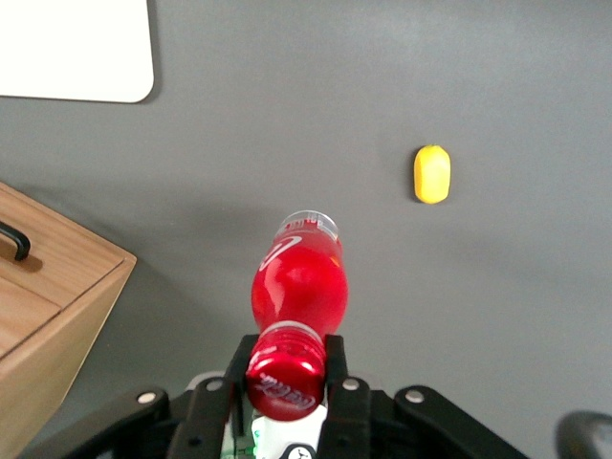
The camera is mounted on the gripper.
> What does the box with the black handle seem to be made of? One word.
Wood
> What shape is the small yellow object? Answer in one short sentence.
It is a rounded oblong.
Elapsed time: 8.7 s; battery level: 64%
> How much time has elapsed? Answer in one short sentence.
The elapsed time is 8.7 s.
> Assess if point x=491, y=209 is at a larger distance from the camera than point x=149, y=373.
Nope
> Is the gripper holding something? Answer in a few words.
Yes, it is.
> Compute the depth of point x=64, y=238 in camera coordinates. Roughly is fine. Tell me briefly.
533 mm, roughly.
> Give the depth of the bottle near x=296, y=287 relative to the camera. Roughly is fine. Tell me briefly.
Roughly 171 mm.
